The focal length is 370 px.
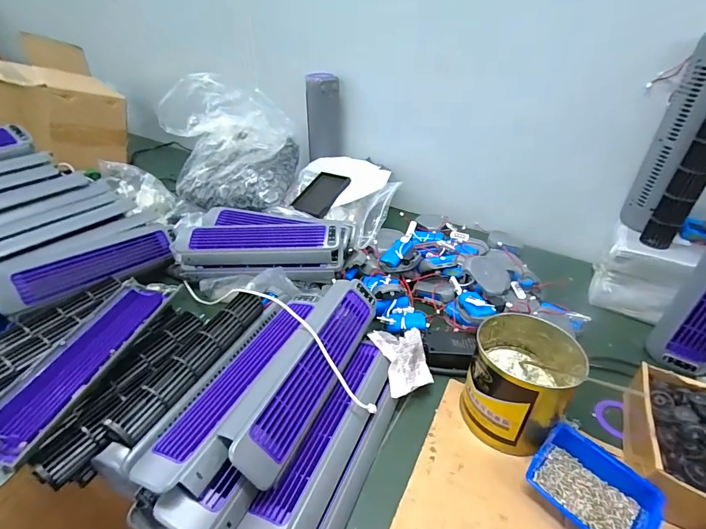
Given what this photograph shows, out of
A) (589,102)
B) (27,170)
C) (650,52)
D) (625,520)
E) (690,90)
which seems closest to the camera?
(625,520)

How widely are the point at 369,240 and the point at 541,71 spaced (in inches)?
23.55

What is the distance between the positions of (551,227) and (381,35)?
109.8 centimetres

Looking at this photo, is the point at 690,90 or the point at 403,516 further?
the point at 690,90

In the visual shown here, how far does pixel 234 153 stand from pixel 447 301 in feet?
1.791

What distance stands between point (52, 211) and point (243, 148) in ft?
1.181

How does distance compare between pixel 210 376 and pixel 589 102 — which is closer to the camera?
pixel 210 376

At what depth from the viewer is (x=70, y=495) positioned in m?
0.704

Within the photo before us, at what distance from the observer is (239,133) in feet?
2.575

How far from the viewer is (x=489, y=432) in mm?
452

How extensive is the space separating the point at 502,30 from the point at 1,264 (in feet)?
3.692

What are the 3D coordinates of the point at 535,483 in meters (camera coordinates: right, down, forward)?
(0.201, 0.242, 0.411)

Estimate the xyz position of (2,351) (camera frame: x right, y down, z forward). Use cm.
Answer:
(-44.0, 10.9, 46.8)

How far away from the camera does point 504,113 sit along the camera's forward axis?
3.104ft

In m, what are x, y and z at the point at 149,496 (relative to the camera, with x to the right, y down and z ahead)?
(-0.200, 0.228, 0.366)

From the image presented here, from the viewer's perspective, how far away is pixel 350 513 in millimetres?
399

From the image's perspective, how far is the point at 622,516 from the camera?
388 mm

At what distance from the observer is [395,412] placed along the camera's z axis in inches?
19.76

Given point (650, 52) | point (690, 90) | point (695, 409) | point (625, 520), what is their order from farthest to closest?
point (650, 52) > point (690, 90) > point (695, 409) > point (625, 520)

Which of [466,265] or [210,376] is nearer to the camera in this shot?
[210,376]

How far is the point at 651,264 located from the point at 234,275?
2.244 ft

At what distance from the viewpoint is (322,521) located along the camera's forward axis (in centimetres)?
37.2

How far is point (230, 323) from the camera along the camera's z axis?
0.489 m
